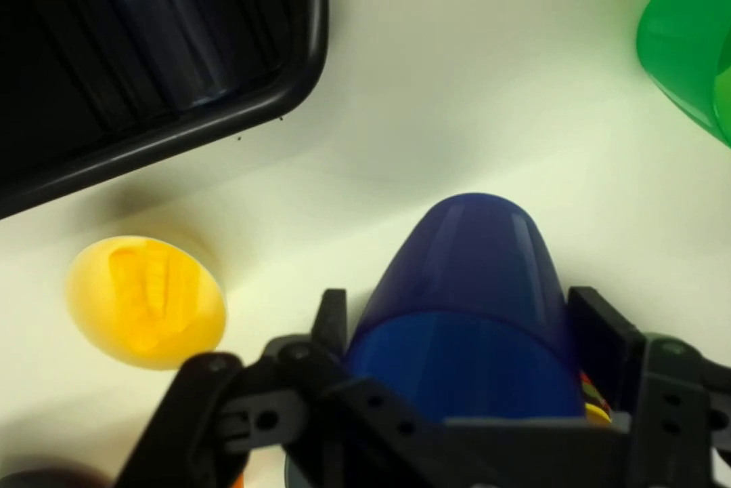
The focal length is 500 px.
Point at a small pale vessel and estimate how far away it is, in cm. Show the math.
Position in the image: (86, 292)
Opposite edges: (70, 270), (222, 336)
Size in the image = sqrt((222 - 70)**2 + (336 - 270)**2) = 166 px
Actual size ~ 8.2 cm
Distance from the camera = focal length * actual size / size in the image = 500 * 8.2 / 166 = 24.7 cm
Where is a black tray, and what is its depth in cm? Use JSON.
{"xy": [276, 102], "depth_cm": 21.0}
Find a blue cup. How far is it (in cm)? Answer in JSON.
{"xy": [472, 271], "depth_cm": 14.6}
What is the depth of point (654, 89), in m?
0.238
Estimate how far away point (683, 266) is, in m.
0.287
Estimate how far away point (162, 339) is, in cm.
27.5
